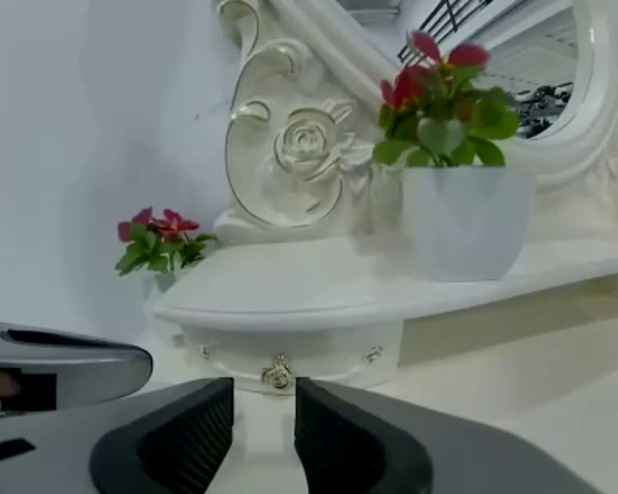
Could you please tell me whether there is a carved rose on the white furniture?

Yes, there is.

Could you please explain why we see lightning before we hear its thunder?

Light travels much faster than sound, so the flash reaches us first.

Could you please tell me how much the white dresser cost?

I can't tell its price from the photo.

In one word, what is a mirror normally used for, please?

Reflection

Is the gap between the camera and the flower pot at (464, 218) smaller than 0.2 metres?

yes

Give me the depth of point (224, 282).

about 0.167 metres

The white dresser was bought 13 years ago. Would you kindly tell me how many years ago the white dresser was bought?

The white dresser was bought 13 years ago.

